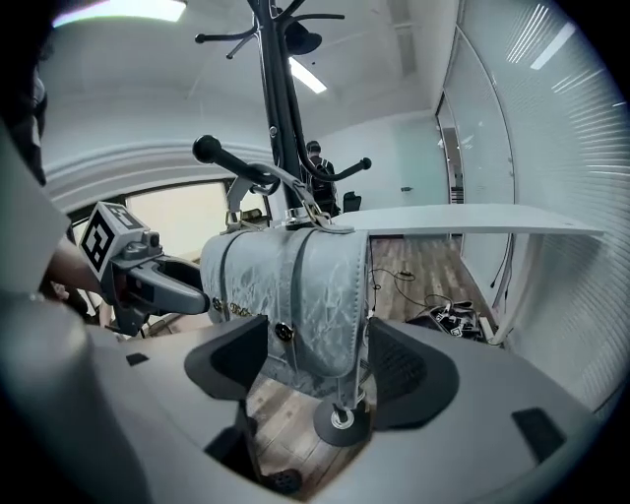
<question>Tell me the distance from the viewpoint to point (423, 176).
[a] 216.8 cm
[b] 338.2 cm</question>
<answer>a</answer>
<question>Distance, point (199, 223) to point (448, 294)?
[a] 544.9 cm
[b] 861.7 cm
[c] 217.9 cm
[d] 344.6 cm</question>
<answer>d</answer>
<question>ok so point (448, 294) and point (253, 182), which one is further away from the camera in this shot
[a] point (448, 294)
[b] point (253, 182)</question>
<answer>a</answer>
<question>what depth is point (288, 331) at
[a] 15.8 cm
[b] 8.7 cm</question>
<answer>b</answer>
<question>What is the depth value of point (428, 278)?
[a] 224.8 cm
[b] 150.2 cm</question>
<answer>b</answer>
<question>distance from camera to point (199, 223)?
[a] 904.0 cm
[b] 1906.1 cm
[c] 203.3 cm
[d] 428.7 cm</question>
<answer>c</answer>
